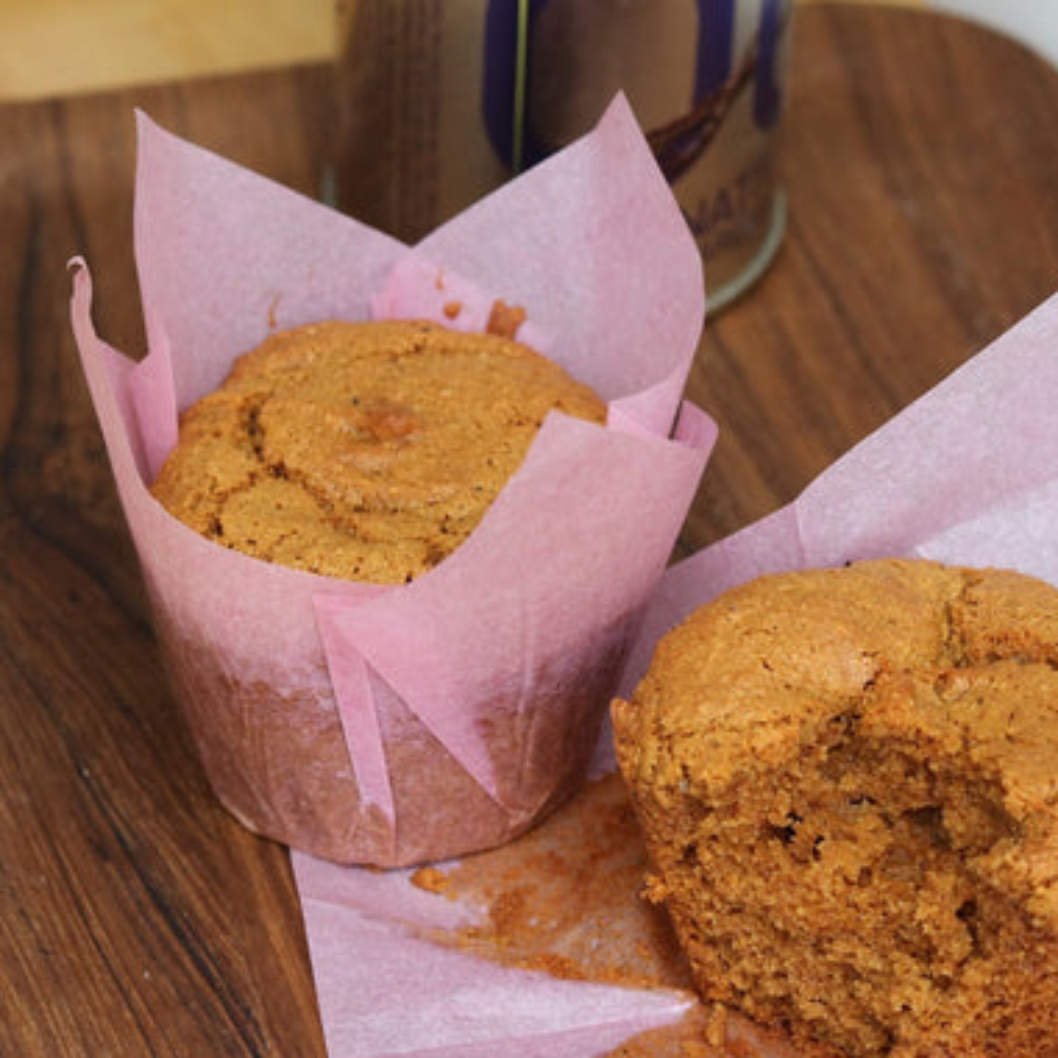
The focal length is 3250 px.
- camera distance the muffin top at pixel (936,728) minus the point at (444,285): -6.3cm
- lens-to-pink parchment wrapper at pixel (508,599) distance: 39.2cm
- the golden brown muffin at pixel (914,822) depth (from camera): 39.6cm
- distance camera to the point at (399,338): 43.9cm
